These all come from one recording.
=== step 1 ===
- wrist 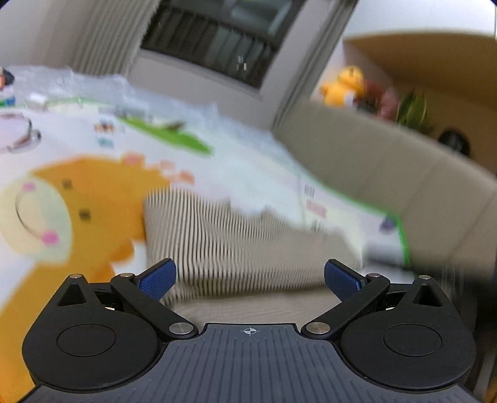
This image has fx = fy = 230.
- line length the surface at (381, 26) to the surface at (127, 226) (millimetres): 1430
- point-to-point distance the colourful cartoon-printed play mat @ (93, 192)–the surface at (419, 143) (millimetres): 730
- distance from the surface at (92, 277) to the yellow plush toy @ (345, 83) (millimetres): 1442
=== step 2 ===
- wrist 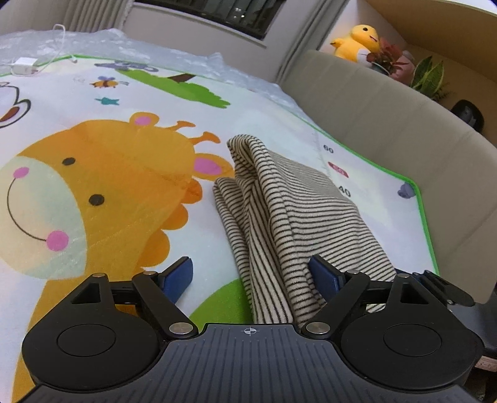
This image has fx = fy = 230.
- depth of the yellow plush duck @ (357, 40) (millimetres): 948
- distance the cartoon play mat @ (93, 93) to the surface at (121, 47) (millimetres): 556
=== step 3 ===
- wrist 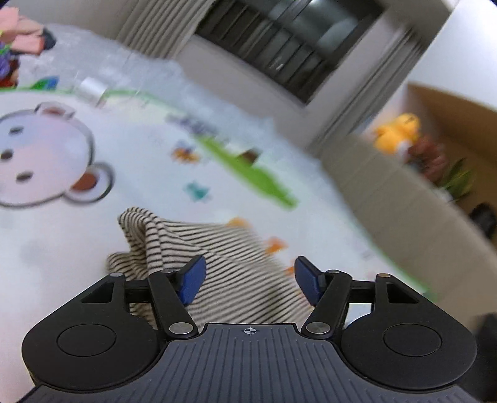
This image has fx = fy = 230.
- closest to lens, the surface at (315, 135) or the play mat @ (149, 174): play mat @ (149, 174)
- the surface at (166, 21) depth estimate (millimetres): 1365
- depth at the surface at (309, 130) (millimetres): 2074
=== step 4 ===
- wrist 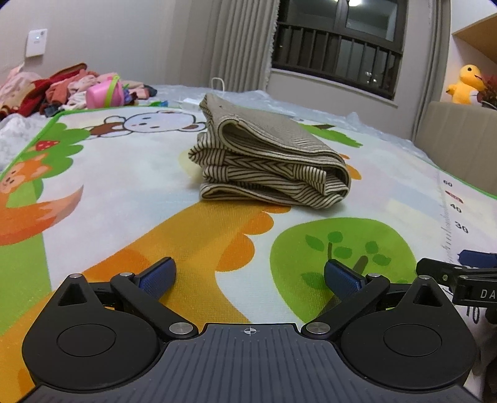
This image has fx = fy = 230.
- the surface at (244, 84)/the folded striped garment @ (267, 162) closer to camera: folded striped garment @ (267, 162)
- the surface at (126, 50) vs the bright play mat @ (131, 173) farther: surface at (126, 50)
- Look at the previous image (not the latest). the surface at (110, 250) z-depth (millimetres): 167
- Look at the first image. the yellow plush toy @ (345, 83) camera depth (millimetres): 1151
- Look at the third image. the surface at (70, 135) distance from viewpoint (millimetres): 223
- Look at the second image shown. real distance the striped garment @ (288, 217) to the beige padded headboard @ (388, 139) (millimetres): 618
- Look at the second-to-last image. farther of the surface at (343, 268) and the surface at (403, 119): surface at (403, 119)
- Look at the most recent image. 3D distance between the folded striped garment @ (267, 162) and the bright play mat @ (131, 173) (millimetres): 155
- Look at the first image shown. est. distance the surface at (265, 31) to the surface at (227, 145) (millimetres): 1935
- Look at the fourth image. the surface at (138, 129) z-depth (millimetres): 389
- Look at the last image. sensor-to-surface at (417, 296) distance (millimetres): 66
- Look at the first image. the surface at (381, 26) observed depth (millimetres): 816
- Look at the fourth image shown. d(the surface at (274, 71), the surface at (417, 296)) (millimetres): 2382
